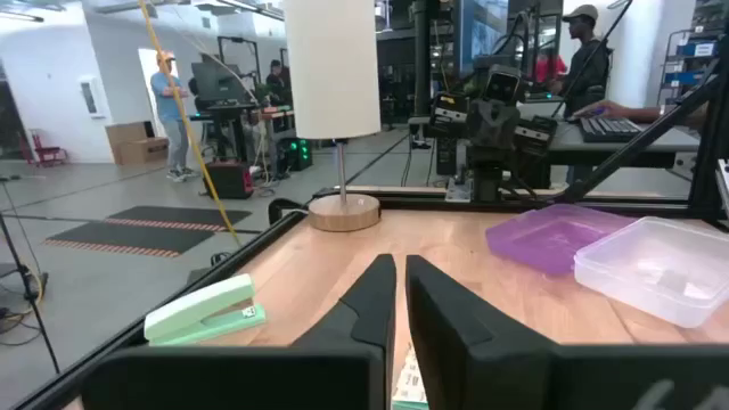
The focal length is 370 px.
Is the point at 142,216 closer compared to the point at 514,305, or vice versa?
the point at 514,305

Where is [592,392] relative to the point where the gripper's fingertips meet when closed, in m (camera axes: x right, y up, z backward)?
(0.013, 0.001, 0.073)

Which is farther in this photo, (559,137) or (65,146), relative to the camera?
(65,146)

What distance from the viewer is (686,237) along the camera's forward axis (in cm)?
51.9

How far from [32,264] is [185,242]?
1.043 metres

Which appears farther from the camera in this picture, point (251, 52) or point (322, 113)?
point (251, 52)

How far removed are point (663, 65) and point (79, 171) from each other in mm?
8064

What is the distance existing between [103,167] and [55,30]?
6.808 feet

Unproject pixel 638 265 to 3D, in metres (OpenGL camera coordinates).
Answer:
(0.364, -0.077, -0.490)

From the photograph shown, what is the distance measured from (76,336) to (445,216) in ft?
6.762

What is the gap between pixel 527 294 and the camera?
444mm

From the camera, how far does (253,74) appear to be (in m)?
5.119

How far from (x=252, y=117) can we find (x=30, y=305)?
3112 mm

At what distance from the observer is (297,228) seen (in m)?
0.707

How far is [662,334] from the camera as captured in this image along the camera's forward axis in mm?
361

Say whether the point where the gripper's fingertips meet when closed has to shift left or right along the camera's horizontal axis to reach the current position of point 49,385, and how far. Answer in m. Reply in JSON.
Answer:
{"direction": "left", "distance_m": 0.285}

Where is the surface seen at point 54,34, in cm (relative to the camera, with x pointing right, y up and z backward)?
(-464.5, 257.5, -541.5)

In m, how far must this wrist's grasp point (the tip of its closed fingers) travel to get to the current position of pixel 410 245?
0.501

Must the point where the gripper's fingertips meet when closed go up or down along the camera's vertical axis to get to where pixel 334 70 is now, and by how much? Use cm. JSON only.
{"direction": "up", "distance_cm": 24.5}

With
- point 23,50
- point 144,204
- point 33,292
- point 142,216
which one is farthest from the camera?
point 23,50

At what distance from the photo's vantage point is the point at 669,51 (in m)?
4.174

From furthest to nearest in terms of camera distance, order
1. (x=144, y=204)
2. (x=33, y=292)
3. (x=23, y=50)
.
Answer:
(x=23, y=50)
(x=144, y=204)
(x=33, y=292)

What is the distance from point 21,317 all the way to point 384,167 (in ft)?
11.033

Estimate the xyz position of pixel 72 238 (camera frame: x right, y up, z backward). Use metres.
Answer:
(-2.559, -0.262, -3.164)

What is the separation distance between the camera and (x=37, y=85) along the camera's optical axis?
5.621 m

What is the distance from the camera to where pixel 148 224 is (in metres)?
3.408

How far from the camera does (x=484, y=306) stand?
2.84 inches
